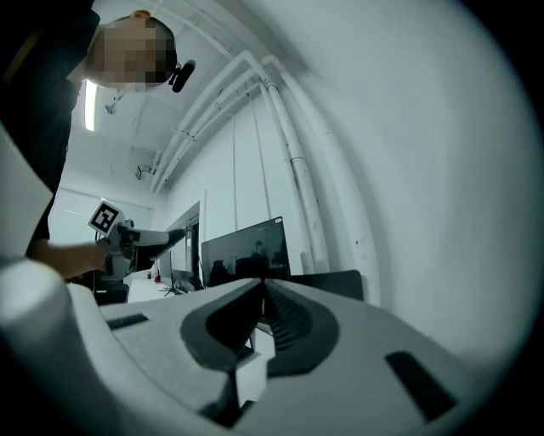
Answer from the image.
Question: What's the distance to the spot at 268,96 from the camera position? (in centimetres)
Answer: 87

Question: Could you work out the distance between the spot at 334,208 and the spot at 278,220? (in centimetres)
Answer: 31

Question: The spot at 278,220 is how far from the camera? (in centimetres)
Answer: 42

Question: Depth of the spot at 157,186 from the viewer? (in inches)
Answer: 90

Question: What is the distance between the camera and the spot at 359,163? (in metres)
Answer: 0.51

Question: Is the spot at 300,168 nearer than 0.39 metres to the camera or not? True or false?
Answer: False.

